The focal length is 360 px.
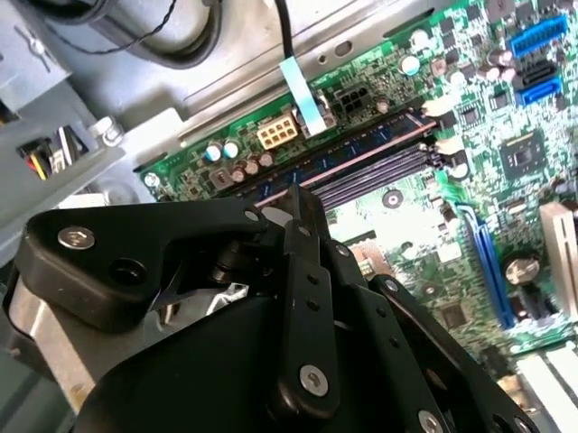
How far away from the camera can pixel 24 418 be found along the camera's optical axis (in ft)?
0.64

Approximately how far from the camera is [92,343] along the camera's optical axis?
0.06 meters

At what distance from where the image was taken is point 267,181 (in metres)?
0.18

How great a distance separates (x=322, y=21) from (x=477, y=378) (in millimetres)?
167

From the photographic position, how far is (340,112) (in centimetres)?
18.2

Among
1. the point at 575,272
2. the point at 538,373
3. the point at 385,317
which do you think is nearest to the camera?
the point at 385,317

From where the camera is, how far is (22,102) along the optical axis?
0.469ft

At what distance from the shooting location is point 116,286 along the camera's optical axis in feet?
0.21

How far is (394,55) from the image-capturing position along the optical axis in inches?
6.68

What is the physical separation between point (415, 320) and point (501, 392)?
2.6cm

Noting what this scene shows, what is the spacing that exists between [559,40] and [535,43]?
1.2 cm

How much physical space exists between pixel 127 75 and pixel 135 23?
0.086 ft

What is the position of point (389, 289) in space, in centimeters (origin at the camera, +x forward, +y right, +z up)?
(11.4, 3.2, -2.3)

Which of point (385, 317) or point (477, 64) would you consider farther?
point (477, 64)

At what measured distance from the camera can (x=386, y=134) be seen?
16.3 centimetres

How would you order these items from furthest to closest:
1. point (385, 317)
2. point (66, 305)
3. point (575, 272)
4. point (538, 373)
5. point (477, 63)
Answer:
1. point (538, 373)
2. point (575, 272)
3. point (477, 63)
4. point (385, 317)
5. point (66, 305)

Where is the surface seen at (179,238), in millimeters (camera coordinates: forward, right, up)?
(86, -26, -5)

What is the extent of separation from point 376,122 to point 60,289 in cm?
15.4

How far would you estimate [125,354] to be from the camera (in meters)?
0.07

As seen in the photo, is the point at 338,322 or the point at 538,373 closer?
the point at 338,322

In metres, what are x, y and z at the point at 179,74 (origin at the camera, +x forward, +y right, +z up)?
(0.190, -0.058, 0.076)

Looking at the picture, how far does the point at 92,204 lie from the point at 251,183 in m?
0.08

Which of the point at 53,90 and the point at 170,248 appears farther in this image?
the point at 53,90
